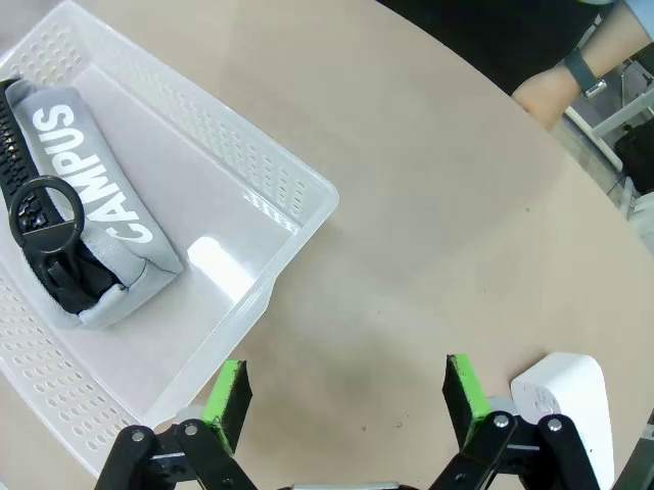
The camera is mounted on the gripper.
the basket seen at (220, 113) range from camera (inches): 7.8
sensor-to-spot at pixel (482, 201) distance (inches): 11.4
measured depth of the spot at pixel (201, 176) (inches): 10.4
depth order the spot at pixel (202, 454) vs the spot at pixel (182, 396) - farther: spot at pixel (182, 396)
